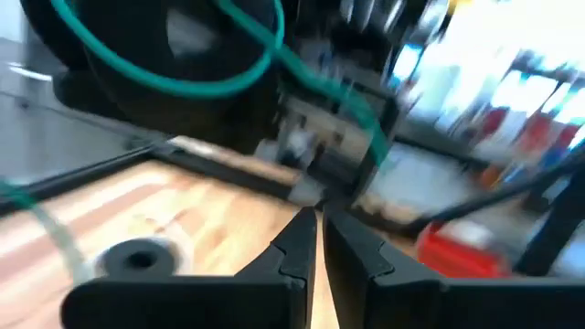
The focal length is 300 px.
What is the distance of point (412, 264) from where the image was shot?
0.06 m

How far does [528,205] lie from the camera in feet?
1.72

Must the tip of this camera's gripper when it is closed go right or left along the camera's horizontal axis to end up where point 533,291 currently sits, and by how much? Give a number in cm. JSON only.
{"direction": "right", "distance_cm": 1.8}

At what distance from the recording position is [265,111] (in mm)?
142

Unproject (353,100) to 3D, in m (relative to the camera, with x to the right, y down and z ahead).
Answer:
(0.028, -0.032, 0.142)

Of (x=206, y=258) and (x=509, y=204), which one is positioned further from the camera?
(x=509, y=204)

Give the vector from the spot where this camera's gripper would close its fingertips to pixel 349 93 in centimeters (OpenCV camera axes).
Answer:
(1.6, -5.5, 3.3)

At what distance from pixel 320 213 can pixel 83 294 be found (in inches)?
19.97

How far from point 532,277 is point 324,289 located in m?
0.42

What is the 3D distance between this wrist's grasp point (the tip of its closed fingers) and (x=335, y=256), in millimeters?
24

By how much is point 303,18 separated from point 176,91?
8.6 centimetres

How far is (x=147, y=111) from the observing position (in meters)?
0.11

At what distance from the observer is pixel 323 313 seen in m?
0.32

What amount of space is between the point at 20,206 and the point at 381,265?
43.2cm

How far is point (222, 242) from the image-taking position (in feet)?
1.28

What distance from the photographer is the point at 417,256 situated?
44.8 centimetres

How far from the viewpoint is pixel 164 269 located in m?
0.27

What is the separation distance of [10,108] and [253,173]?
118.58 inches

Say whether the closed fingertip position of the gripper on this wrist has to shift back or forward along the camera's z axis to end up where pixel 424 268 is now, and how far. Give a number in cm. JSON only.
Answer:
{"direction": "back", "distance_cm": 4.9}

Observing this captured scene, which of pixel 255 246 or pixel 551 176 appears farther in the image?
pixel 551 176

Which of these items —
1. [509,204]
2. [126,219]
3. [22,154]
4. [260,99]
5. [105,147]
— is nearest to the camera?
[260,99]

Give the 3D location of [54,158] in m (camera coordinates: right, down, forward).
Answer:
(-1.586, -0.059, 1.930)

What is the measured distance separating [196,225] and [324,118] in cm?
32.2

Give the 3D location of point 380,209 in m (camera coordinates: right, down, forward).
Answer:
(0.165, 0.081, 0.568)

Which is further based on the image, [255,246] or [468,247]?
[468,247]

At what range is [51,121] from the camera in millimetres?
2510

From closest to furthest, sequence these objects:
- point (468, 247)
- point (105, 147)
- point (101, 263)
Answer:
point (101, 263)
point (468, 247)
point (105, 147)
